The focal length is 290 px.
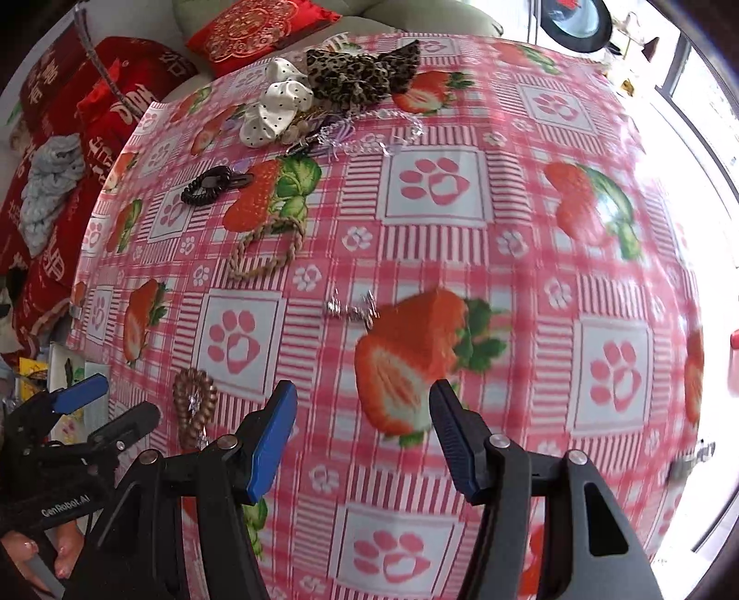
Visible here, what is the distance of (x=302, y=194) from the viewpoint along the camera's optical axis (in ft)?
0.643

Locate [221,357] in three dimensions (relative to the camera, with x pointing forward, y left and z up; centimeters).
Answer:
(18.0, 9.8, -2.9)

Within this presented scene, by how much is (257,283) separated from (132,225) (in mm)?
245

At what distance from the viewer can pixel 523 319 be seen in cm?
14.1

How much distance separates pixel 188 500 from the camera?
0.530ft

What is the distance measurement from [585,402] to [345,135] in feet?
0.837

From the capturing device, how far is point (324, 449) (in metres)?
0.151

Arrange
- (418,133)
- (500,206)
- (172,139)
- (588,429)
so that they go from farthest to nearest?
(172,139) → (418,133) → (500,206) → (588,429)

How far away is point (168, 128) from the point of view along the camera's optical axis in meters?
0.312

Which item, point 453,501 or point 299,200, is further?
point 299,200

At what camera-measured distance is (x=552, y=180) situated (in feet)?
0.503

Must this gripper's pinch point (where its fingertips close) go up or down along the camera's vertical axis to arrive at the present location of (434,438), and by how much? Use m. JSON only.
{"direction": "down", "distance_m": 0.030}

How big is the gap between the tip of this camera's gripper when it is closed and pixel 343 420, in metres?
0.035

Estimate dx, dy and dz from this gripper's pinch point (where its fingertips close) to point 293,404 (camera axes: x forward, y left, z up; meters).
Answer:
(-0.021, 0.029, 0.001)

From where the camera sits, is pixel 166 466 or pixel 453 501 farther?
pixel 453 501

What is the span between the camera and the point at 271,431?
0.083 metres

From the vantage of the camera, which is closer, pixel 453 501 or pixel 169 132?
pixel 453 501

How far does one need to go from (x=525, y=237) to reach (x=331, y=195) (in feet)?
0.439

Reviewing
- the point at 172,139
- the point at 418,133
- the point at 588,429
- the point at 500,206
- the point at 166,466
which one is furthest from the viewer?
the point at 172,139

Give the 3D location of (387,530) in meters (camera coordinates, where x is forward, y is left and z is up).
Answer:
(0.130, -0.015, -0.125)

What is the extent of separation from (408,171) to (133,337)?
28.6cm

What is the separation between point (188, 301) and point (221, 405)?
0.089m

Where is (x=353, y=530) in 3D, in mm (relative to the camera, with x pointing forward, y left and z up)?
(134, 5, -128)

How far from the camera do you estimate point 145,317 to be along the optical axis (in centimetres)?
21.1

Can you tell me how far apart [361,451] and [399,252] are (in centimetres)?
11.8

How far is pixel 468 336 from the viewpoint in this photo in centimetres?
14.7

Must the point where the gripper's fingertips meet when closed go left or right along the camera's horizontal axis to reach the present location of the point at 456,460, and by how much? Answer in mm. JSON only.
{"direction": "right", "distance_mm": 28}
